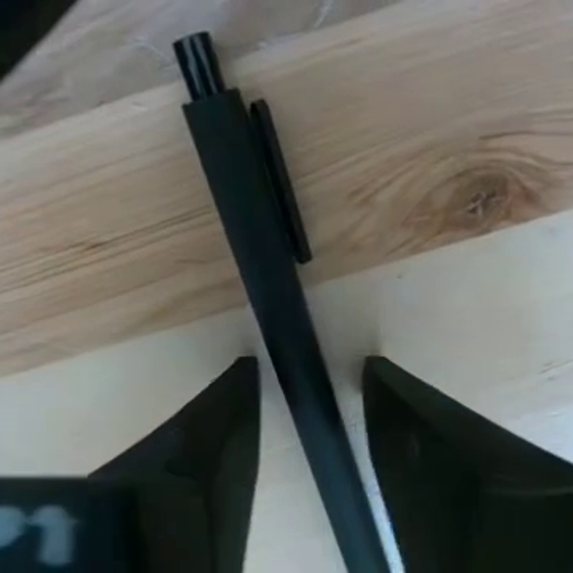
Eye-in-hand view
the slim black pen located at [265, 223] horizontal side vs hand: Left
